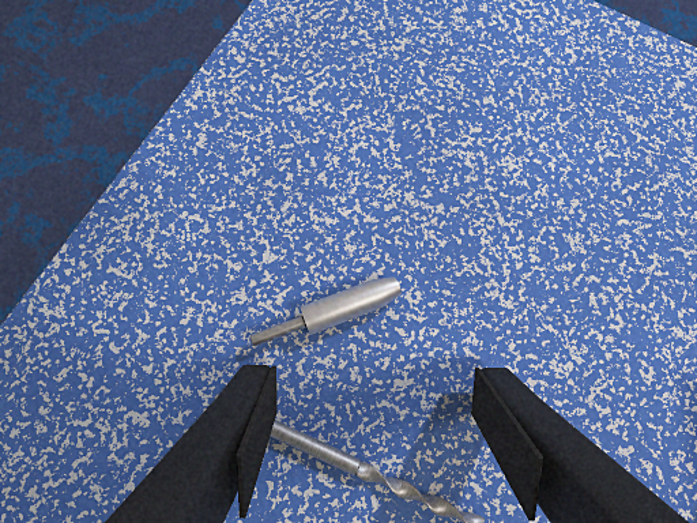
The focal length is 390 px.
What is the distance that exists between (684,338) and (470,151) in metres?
0.098

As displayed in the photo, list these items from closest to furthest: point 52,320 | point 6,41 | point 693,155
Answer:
1. point 52,320
2. point 693,155
3. point 6,41

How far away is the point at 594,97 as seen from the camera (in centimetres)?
15.3

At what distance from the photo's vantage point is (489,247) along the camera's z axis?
137 millimetres

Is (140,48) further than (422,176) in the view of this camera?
Yes

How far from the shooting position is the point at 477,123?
149mm

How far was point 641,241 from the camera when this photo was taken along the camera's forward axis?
14.0 cm

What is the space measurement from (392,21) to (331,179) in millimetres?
75

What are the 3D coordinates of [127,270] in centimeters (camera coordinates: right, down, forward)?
(-7.5, 0.3, 13.0)

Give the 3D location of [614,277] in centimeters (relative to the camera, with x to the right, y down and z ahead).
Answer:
(9.4, 0.6, 13.6)

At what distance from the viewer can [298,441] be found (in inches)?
4.54

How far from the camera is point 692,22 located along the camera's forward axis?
1.016 meters

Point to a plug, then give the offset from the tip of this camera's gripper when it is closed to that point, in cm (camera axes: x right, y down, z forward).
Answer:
(335,309), offset (-1.2, -2.4, 0.1)

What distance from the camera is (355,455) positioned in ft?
0.392

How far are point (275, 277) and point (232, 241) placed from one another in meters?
0.020

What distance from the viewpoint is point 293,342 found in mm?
127

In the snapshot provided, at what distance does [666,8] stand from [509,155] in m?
1.335
